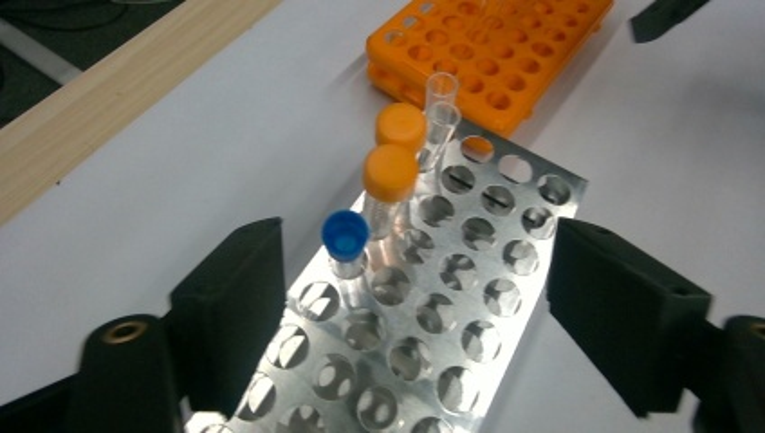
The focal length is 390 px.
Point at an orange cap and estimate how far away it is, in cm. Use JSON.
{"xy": [392, 168], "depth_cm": 14.7}
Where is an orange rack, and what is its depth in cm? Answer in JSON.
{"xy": [502, 42], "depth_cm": 29.5}
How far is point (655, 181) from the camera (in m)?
0.308
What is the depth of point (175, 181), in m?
0.282
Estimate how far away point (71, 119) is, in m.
0.326
